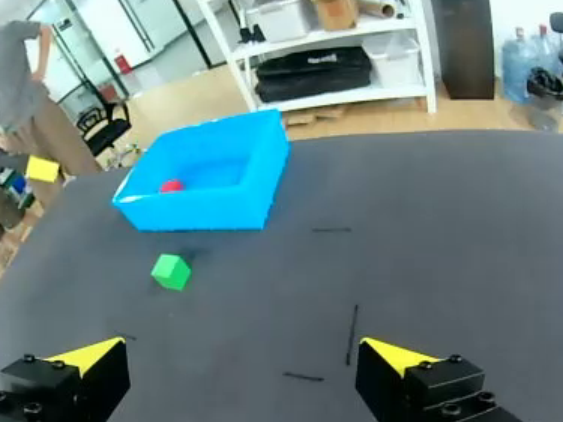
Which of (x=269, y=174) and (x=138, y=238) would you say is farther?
(x=138, y=238)

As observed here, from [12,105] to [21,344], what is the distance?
119.9cm

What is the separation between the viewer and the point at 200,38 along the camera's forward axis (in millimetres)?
3258

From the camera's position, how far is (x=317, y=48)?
1903 millimetres

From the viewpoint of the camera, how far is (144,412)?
0.253 m

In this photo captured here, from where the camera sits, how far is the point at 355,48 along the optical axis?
1768 mm

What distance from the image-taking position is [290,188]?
42.2cm

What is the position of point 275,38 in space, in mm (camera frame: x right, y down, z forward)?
(-14, -927, 1526)

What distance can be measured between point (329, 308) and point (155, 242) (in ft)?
0.908

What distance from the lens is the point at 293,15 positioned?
1.395 meters

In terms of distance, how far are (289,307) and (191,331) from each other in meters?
0.109

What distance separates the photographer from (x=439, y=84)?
1.810 meters

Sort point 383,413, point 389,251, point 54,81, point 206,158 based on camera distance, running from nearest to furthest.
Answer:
point 383,413
point 389,251
point 206,158
point 54,81

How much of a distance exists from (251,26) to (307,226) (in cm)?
184.0

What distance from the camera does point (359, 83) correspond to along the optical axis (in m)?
1.719

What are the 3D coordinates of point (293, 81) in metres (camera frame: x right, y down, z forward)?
(0.082, -0.774, 1.797)

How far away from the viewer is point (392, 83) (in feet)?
5.362

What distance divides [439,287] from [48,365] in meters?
0.291

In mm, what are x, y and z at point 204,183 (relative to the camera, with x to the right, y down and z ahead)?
(-120, -44, 492)

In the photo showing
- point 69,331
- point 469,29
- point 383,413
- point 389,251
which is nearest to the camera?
point 383,413

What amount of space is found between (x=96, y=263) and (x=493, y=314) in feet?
1.758

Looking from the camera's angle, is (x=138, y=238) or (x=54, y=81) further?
(x=54, y=81)

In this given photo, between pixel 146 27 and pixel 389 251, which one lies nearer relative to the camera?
pixel 389 251
